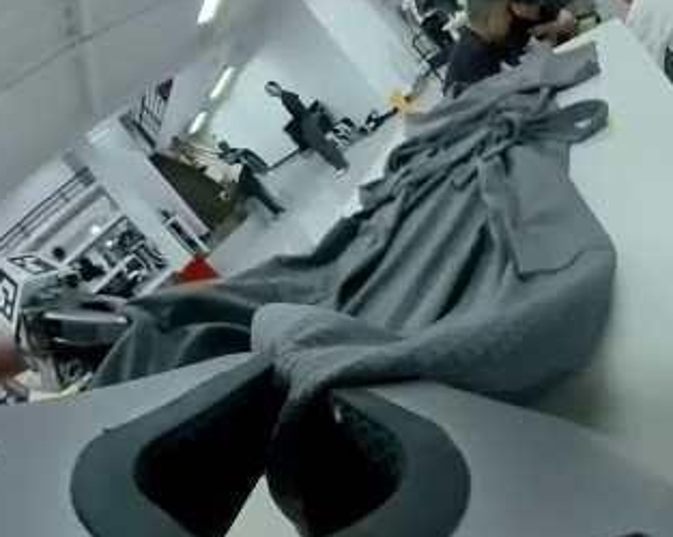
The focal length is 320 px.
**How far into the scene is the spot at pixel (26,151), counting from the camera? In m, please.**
2.67 m

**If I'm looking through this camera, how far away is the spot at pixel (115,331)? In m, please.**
0.28 m

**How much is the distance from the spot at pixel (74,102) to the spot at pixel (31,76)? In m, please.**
1.26 m

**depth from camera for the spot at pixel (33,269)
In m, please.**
0.28 m

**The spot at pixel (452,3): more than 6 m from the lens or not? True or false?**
false

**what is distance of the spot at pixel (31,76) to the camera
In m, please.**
1.67 m

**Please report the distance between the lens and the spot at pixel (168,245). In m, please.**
3.59 m

